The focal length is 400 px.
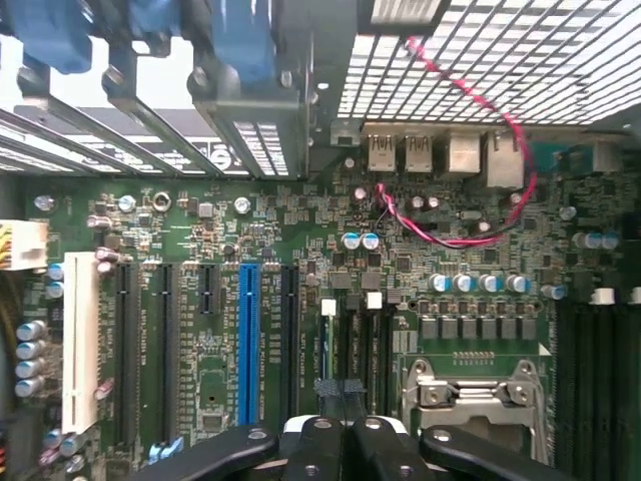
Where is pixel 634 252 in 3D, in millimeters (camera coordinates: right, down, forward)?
(171, 4, 211)

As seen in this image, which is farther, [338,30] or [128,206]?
[128,206]

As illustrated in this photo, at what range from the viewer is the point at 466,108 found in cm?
15.6

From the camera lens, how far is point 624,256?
0.211m

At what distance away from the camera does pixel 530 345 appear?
0.209 metres

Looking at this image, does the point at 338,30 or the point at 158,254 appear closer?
the point at 338,30

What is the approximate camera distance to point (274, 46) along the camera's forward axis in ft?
0.295

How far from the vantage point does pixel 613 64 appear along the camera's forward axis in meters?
0.115

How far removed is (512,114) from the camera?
16.1 cm

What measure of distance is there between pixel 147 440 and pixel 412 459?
17.3cm

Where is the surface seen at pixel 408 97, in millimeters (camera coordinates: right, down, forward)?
(33, -55, 145)

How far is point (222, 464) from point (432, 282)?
0.486 feet

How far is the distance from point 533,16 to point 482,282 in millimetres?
138

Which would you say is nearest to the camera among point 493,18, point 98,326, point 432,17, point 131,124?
point 432,17

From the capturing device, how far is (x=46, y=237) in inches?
7.84

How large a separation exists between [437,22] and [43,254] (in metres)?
0.210

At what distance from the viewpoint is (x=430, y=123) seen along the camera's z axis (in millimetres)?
173

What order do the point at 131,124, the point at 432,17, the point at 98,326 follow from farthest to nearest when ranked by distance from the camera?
the point at 98,326
the point at 131,124
the point at 432,17

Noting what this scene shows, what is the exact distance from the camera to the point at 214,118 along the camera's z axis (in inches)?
4.19

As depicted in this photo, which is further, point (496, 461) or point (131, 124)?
point (131, 124)

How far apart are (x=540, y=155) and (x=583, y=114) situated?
0.136 ft

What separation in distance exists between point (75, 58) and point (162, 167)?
0.099 meters

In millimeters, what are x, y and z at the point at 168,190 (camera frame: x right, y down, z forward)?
(-78, -28, 204)
